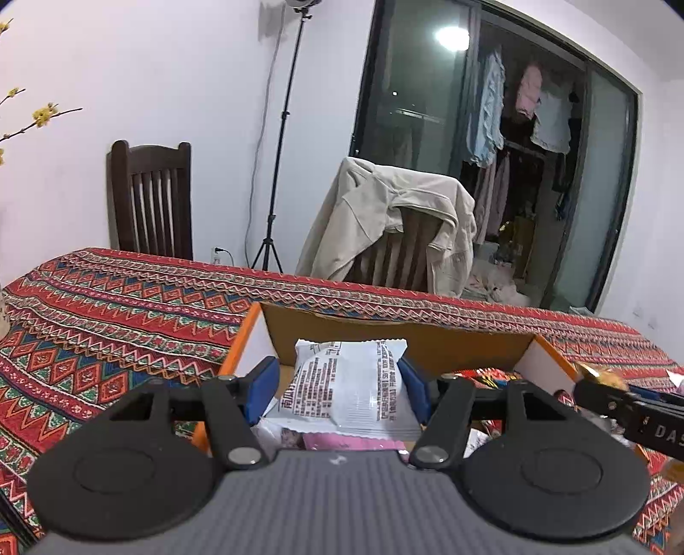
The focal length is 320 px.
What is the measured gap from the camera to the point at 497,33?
161.6cm

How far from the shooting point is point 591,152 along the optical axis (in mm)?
1659

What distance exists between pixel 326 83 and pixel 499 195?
83.33 inches

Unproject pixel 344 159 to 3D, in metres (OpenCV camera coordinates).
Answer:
(0.017, -0.414, 1.005)

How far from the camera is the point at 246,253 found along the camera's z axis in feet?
5.564

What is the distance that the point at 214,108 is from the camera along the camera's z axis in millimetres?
1024

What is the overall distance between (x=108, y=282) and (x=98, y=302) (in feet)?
0.212

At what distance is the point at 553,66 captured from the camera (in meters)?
1.792

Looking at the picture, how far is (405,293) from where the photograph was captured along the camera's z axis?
55.8 centimetres

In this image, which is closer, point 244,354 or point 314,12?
point 244,354

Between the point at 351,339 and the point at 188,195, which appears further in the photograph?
the point at 188,195

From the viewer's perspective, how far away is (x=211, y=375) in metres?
0.282

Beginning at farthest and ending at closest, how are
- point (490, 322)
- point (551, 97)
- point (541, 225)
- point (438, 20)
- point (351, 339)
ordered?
1. point (541, 225)
2. point (551, 97)
3. point (438, 20)
4. point (490, 322)
5. point (351, 339)

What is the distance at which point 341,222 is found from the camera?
1.021 metres

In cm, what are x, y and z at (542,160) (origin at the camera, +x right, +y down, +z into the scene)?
(235.5, -143.7, 295.4)

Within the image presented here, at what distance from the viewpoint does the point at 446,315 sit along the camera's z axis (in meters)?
0.501

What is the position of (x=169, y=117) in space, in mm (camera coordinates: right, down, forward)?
(-501, -494, 753)

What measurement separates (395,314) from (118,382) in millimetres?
384

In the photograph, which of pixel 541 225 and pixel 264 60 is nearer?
pixel 264 60

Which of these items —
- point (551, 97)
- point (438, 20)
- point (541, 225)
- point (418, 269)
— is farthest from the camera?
point (541, 225)

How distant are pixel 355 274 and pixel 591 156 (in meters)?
2.096

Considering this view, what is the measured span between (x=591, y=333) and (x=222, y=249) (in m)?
1.427

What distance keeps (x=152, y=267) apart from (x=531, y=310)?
726 mm
